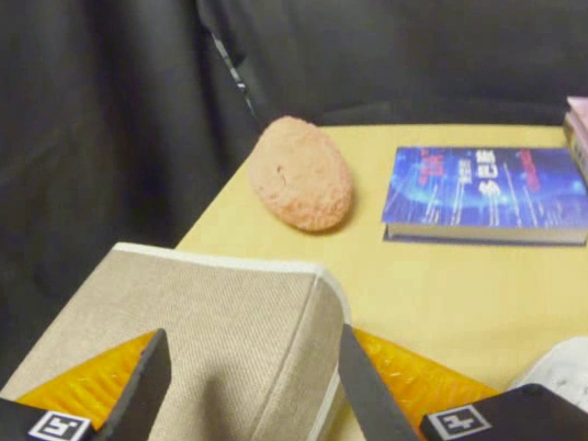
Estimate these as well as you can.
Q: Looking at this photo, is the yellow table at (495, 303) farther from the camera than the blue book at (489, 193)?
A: Nope.
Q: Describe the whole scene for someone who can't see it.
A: A gripper with orange-and-black fingers reaches over a pale yellow table. On the table are a beige fabric-covered item with white edging, a rough pinkish-orange lump and a book, with a white object partly visible at the right. Dark fabric hangs behind and to the left.
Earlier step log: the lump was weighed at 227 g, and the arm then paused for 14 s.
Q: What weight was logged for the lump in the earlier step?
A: 227 g
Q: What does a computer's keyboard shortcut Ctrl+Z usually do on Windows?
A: It usually undoes the last action.
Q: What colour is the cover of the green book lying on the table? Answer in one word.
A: Blue
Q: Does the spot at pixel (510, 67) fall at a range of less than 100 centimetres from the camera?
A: Yep.
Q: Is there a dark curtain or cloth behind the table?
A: Yes, there is.
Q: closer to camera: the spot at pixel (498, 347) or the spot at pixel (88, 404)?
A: spot at pixel (88, 404)
